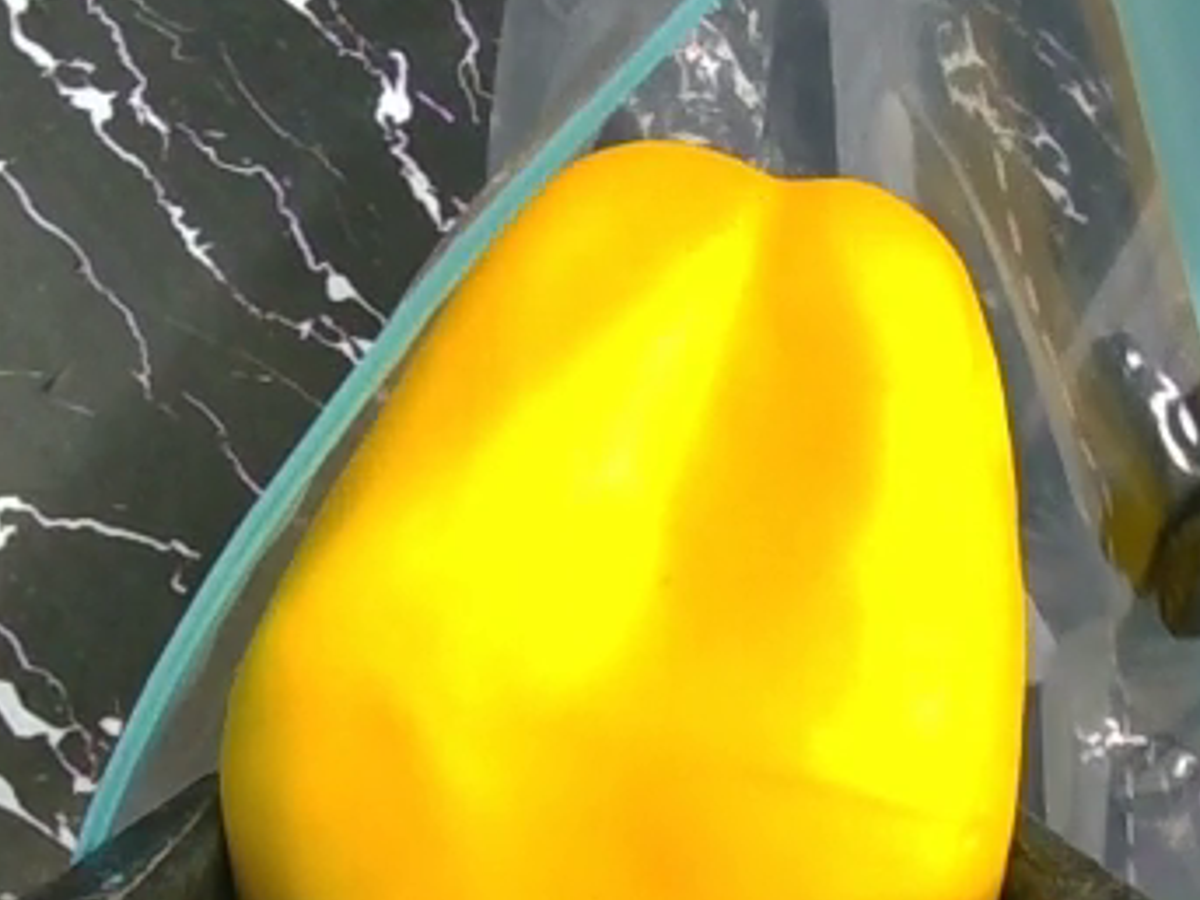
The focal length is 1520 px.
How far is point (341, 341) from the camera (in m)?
0.371
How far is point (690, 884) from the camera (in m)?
0.111
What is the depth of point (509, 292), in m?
0.129
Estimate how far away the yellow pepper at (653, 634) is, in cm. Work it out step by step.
Actual size: about 6.0 cm
Edges: (340, 478), (1012, 815)
Size in pixels = sqrt((1012 - 340)^2 + (815 - 478)^2) = 752 px
Depth = focal length * actual size / size in pixels = 1520 * 6.0 / 752 = 12.1 cm
